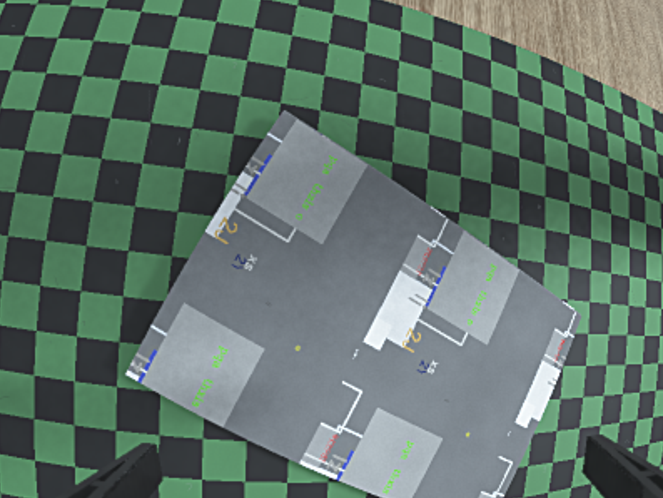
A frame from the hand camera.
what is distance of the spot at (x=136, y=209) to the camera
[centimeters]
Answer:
Around 18.5 cm.
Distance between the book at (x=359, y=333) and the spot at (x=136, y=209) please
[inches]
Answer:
Around 4.1 in.
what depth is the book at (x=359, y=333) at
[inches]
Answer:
Around 7.4 in.
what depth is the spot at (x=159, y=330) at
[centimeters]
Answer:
Around 16.8 cm.
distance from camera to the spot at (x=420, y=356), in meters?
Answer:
Around 0.195 m.
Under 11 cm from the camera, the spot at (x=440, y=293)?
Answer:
Nope.
